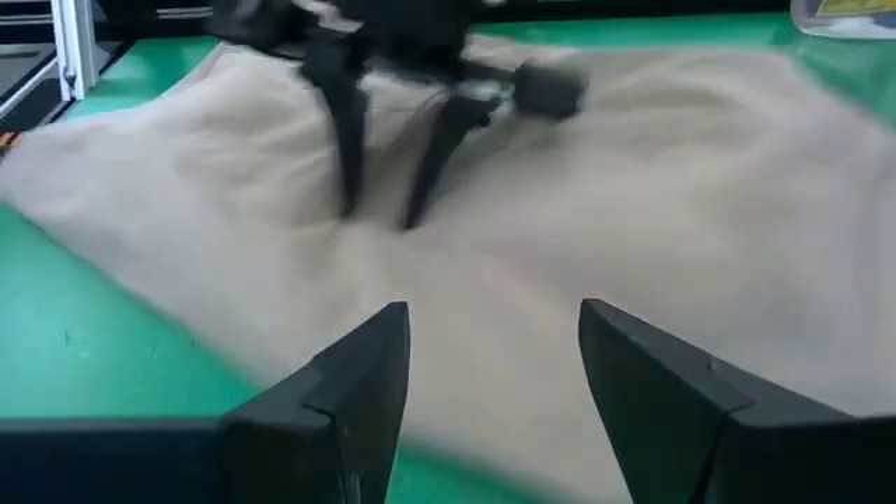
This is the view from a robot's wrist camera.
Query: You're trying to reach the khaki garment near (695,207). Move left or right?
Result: Confirmed: right.
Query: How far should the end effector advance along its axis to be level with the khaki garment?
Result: The khaki garment is 6 inches ahead.
